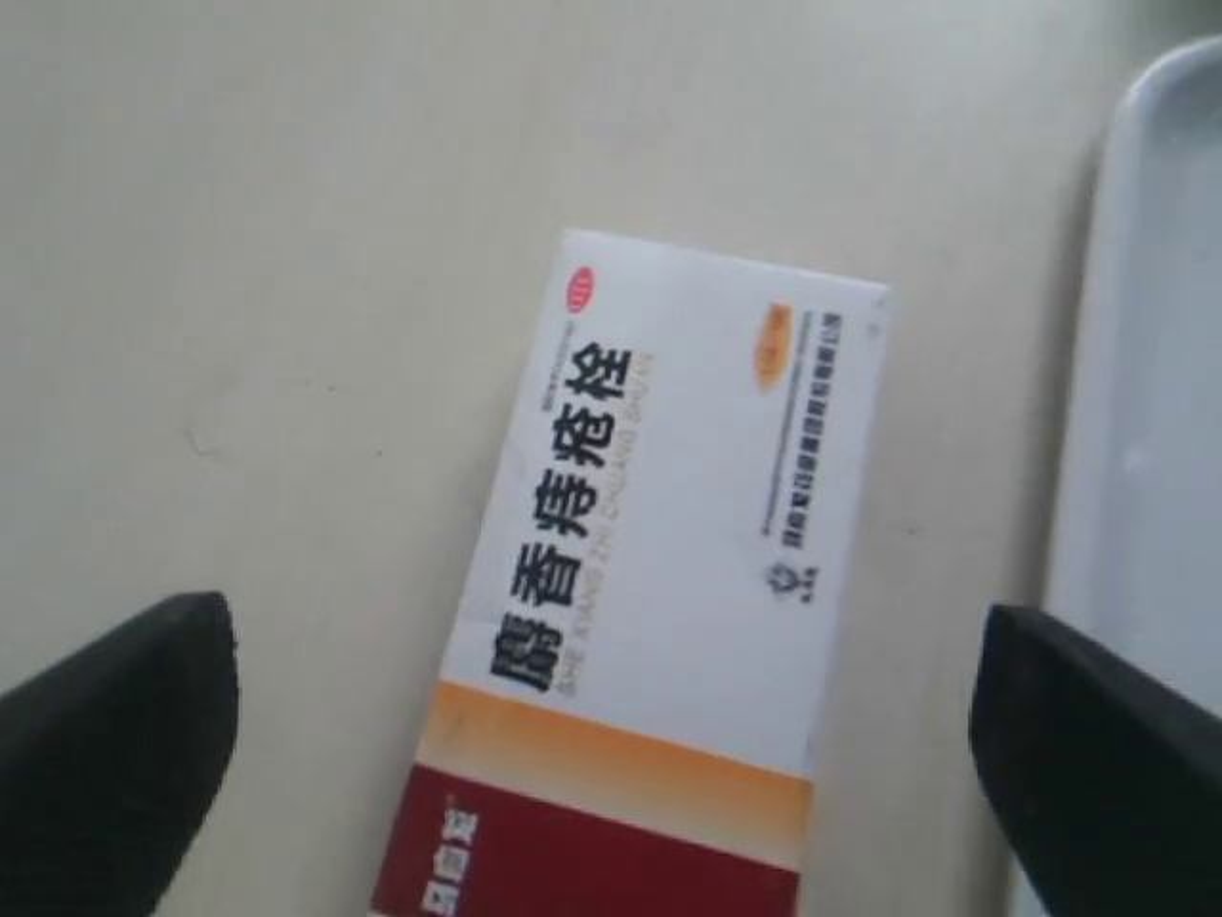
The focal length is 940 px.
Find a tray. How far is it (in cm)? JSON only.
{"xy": [1146, 383], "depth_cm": 17.8}
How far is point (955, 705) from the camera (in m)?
0.166
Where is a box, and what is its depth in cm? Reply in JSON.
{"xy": [671, 572], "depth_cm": 13.7}
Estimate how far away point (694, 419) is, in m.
0.142
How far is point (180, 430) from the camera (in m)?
0.199
